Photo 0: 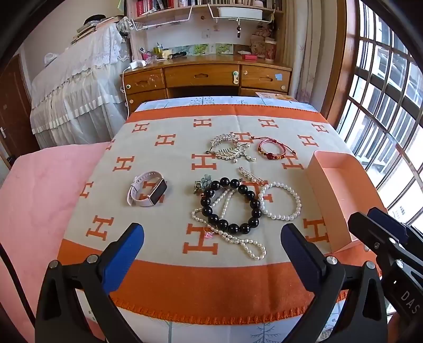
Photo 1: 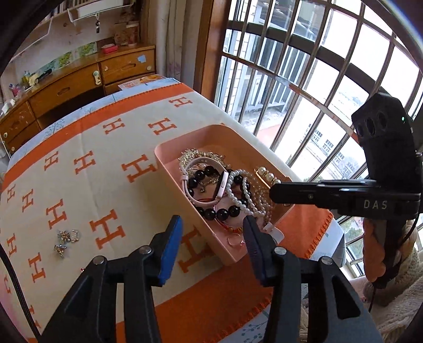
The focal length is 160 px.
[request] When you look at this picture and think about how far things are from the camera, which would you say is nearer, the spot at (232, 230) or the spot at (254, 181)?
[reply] spot at (232, 230)
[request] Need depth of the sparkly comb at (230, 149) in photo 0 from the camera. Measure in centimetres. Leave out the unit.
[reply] 32.3
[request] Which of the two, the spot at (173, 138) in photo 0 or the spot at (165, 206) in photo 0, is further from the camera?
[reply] spot at (173, 138) in photo 0
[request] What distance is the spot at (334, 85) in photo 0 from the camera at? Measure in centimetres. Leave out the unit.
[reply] 57.0
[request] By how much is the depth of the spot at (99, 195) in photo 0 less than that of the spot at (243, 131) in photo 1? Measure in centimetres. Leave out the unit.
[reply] 6.7
